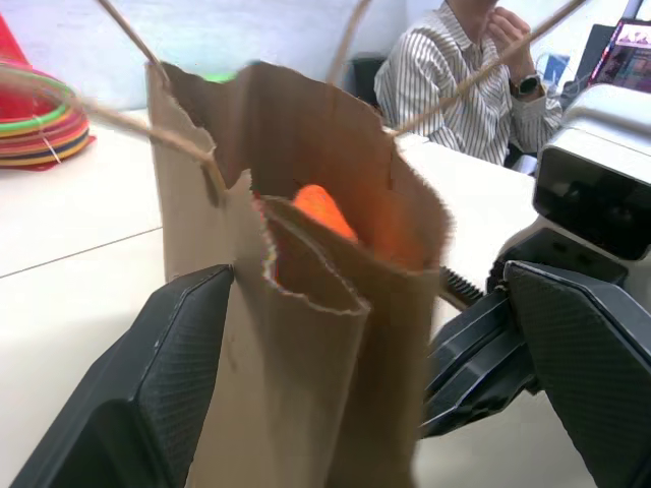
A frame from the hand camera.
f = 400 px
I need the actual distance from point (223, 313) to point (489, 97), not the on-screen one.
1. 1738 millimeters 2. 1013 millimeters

2

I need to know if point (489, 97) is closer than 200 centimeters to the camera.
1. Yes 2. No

1

